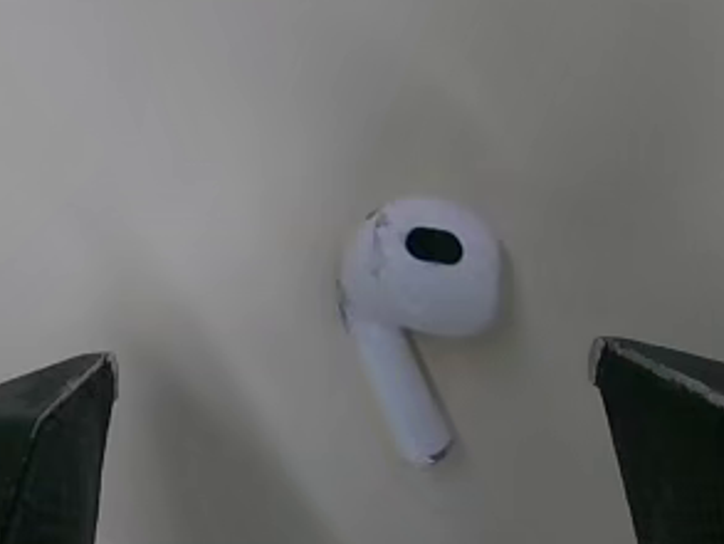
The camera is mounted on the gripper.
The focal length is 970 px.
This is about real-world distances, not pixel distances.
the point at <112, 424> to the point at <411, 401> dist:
3.6cm
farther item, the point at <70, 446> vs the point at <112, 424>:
the point at <112, 424>
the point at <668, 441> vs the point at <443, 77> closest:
the point at <668, 441>
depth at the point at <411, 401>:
11.5cm
